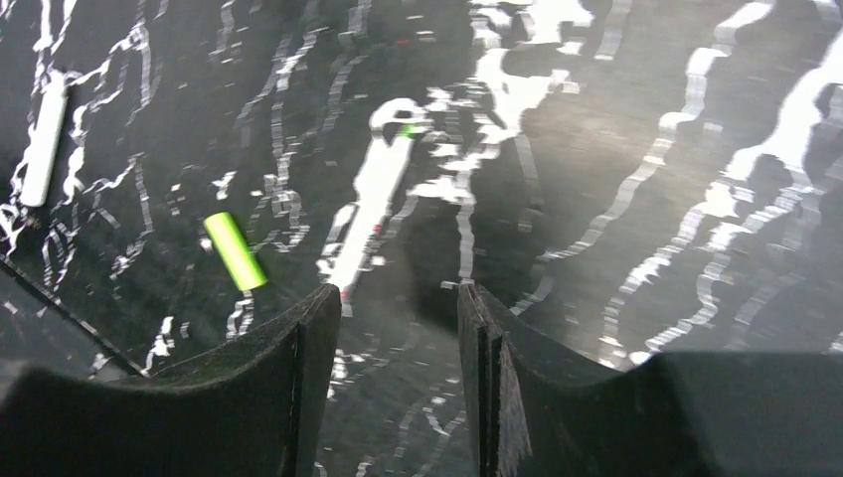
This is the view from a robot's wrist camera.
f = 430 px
**Question:** Checking alignment with the white board marker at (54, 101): does the arm go left or right?
**Answer:** left

